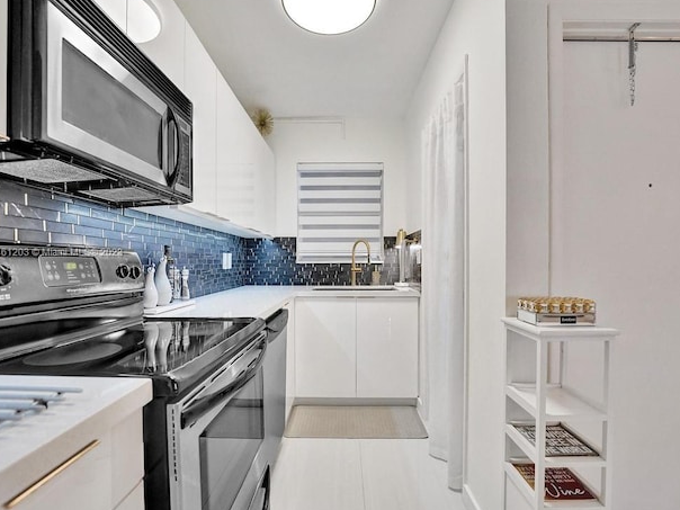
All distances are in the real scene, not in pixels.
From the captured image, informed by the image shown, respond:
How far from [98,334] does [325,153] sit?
298 centimetres

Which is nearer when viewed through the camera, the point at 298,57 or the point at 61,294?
the point at 61,294

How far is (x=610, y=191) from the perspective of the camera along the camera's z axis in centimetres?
157

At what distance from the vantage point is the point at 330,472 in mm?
2280

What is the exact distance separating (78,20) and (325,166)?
3.04 metres

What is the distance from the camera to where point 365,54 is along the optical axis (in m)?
2.73

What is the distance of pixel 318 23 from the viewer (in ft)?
6.91

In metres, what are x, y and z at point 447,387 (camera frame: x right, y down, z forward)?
(0.59, 0.73, 2.32)

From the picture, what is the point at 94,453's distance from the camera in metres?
0.64

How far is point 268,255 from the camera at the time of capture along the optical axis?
401 cm

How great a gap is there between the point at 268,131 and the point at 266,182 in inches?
25.9

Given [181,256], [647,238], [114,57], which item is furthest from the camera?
[181,256]

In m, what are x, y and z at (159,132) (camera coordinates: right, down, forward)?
(-0.62, -0.42, 1.42)

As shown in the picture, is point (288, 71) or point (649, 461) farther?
point (288, 71)

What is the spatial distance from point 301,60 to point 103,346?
2.31 meters

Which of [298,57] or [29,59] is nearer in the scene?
[29,59]

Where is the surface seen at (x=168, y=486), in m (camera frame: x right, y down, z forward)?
(-0.34, 0.46, 0.83)

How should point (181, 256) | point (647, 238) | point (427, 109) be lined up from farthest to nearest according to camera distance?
point (427, 109)
point (181, 256)
point (647, 238)

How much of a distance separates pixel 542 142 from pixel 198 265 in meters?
2.14

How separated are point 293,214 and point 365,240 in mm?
729

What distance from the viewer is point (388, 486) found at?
214cm

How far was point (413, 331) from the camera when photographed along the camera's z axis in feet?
10.7

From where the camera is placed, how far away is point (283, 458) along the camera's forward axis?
2.43 m
